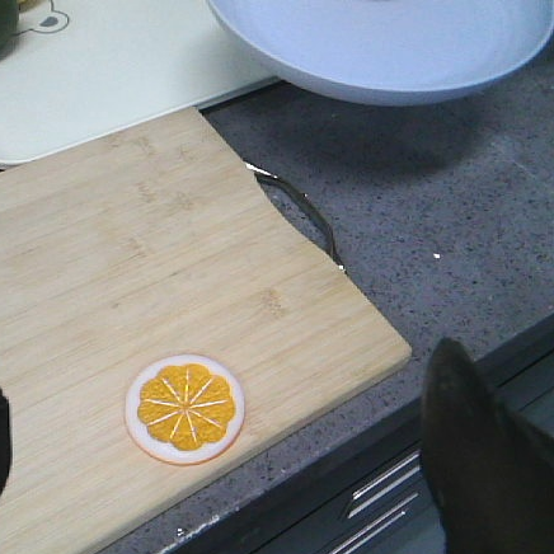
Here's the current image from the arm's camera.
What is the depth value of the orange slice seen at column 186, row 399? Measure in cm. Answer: Approx. 30.6cm.
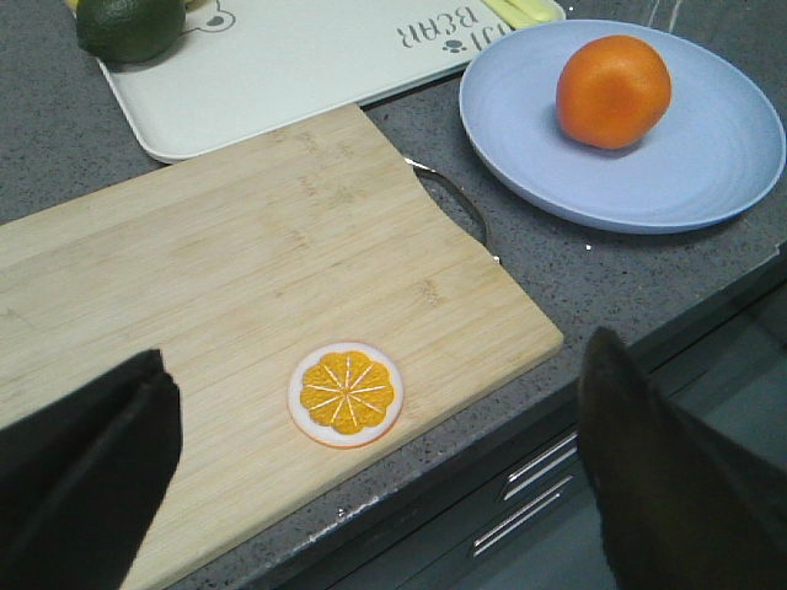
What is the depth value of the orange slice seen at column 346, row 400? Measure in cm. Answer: Approx. 30.4cm.
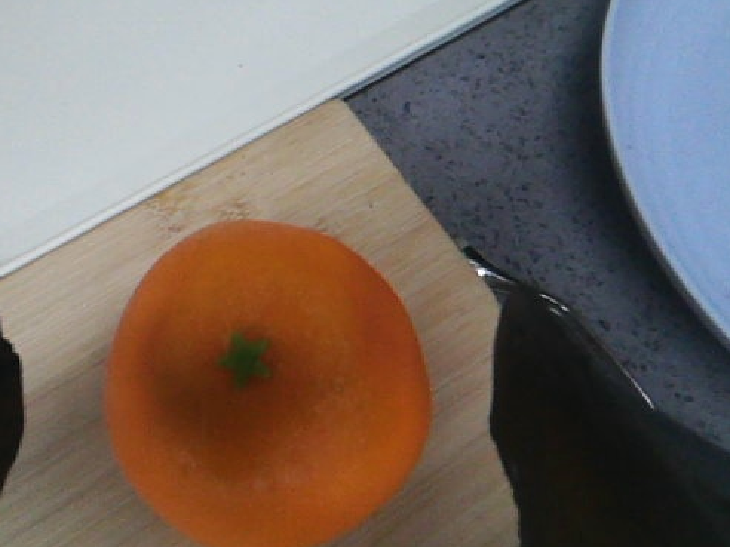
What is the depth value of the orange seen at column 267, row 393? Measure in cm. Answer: Approx. 14.6cm.
